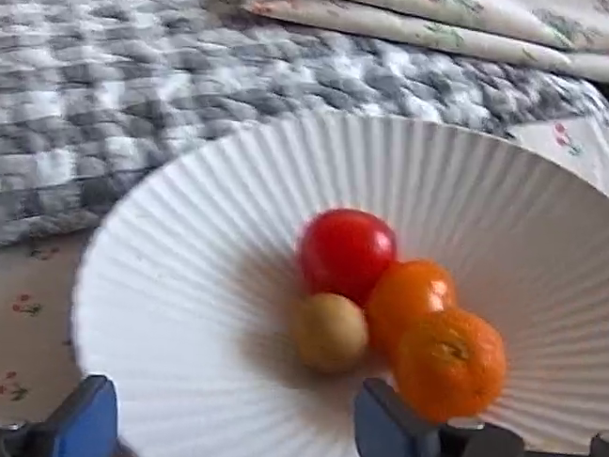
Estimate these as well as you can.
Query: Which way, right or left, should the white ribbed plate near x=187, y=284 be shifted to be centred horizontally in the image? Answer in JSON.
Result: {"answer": "right"}
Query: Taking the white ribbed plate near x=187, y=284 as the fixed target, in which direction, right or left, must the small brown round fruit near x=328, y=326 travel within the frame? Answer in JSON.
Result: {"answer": "left"}
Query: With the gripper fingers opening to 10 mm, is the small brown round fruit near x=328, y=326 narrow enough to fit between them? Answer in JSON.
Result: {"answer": false}
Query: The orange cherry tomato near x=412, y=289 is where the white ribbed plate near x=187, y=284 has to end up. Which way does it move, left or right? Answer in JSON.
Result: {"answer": "right"}
